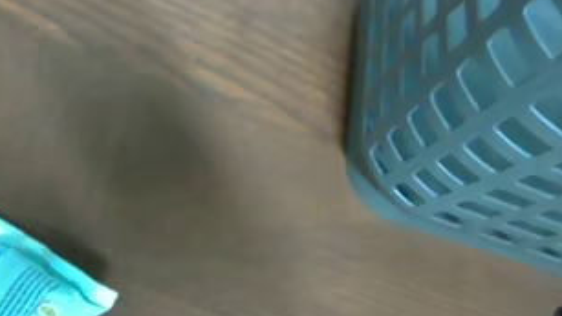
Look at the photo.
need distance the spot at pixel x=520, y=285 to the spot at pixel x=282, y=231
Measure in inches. 7 inches.
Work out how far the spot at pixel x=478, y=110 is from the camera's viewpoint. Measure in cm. 27 centimeters.
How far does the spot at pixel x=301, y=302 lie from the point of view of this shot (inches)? 14 inches.
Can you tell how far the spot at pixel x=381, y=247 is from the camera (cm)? 39 centimeters.
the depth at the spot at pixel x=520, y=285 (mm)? 422 millimeters.
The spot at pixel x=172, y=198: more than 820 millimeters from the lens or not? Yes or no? No.
